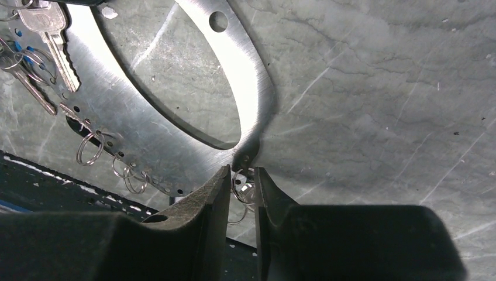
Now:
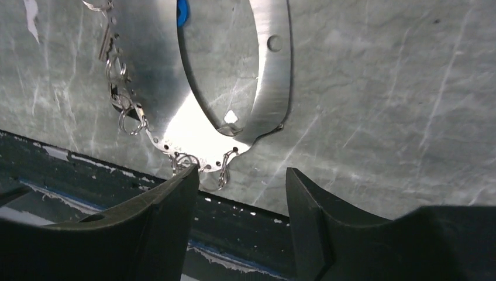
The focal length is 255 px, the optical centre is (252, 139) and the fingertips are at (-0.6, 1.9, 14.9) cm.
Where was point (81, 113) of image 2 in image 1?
[28, 115]
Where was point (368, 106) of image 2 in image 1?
[374, 183]
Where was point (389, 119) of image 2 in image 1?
[387, 196]
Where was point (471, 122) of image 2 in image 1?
[449, 211]
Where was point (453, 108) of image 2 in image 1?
[441, 198]
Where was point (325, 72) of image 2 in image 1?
[345, 147]
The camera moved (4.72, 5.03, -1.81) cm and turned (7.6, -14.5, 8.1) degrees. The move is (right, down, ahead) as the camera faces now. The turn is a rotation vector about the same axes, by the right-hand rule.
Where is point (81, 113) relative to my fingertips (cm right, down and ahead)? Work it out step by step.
Match in image 1: (28, 115)
Lens distortion: small
Corrected for the turn = (28, 115) rotated by (-7.6, 14.5, -8.1) degrees = (124, 173)
Disparity in y = 173 - 113 = 60 px
Pixels from centre = 173 - 139 = 34 px
Depth = (focal length · move down - pixels from centre · move ahead) / disparity = (255 · 5.03 - 34 · (-1.81)) / 60 = (1282.65 - (-61.54)) / 60 = 1344.19 / 60 = 22.4 cm
Right of the camera ≈ -15.3 cm
Down from the camera ≈ -2.3 cm
From the fingertips = (right, down, depth) - fingertips = (-15.3, -2.3, 22.4) - (-0.6, 1.9, 14.9) = (-14.7, -4.2, 7.5) cm
Between the fingers? no
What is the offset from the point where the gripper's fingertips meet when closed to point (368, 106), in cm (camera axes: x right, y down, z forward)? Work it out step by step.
Match in image 1: (374, 183)
Lens distortion: small
Corrected for the turn = (374, 183) rotated by (-7.6, 14.5, -8.1) degrees = (482, 204)
Disparity in x = 482 - 368 = 114 px
Pixels from centre = 482 - 252 = 230 px
Depth = (focal length · move right - pixels from centre · move ahead) / disparity = (255 · 4.72 - 230 · (-1.81)) / 114 = (1203.6 - (-416.3)) / 114 = 1619.9 / 114 = 14.2 cm
Right of the camera = (x - centre x) · depth / focal length = (368 - 252) · 14.2 / 255 = 6.5 cm
Down from the camera = (y - centre y) · depth / focal length = (106 - 139) · 14.2 / 255 = -1.8 cm
From the fingertips = (right, down, depth) - fingertips = (6.5, -1.8, 14.2) - (-0.6, 1.9, 14.9) = (7.1, -3.7, -0.7) cm
Between the fingers? no
